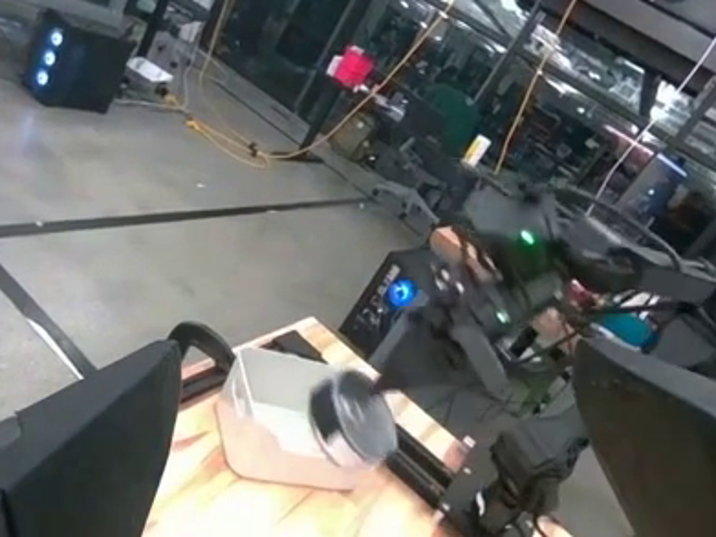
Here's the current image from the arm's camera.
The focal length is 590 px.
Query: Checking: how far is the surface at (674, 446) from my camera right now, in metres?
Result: It's 0.08 m away.
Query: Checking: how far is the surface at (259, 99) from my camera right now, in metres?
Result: It's 5.31 m away.
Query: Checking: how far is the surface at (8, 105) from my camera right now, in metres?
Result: It's 3.10 m away.
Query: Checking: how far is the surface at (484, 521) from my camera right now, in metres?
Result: It's 0.77 m away.
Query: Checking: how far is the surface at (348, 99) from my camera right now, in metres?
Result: It's 4.92 m away.
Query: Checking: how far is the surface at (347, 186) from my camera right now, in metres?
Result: It's 5.18 m away.
